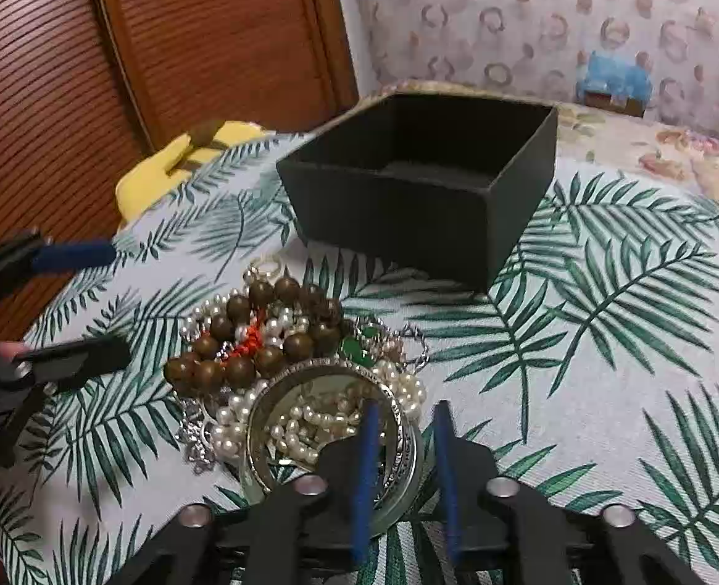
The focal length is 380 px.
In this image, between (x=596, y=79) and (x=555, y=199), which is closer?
(x=555, y=199)

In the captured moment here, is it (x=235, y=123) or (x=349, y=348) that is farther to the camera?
(x=235, y=123)

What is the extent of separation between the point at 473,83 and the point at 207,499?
2211 mm

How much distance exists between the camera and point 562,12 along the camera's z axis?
1287mm

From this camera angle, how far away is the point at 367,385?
131 mm

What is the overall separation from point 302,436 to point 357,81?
242.3 centimetres

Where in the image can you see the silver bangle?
(402, 459)

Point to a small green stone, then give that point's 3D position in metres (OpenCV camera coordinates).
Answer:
[356, 348], at (-0.001, 0.024, 0.166)

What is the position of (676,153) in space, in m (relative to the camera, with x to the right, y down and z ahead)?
(0.889, -0.430, 0.756)

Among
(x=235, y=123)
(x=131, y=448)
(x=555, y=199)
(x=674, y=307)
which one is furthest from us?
(x=235, y=123)

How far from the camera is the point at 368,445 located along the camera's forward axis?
0.093 metres

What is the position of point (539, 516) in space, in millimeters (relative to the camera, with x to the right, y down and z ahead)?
(34, 44, 59)

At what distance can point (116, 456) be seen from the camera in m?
0.158

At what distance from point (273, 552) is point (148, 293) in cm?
25.0

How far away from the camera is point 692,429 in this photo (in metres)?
0.099

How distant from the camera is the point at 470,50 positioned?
1.701m

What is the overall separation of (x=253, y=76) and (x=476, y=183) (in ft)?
3.352

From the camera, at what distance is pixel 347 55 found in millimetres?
1947

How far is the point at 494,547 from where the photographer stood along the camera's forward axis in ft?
0.187
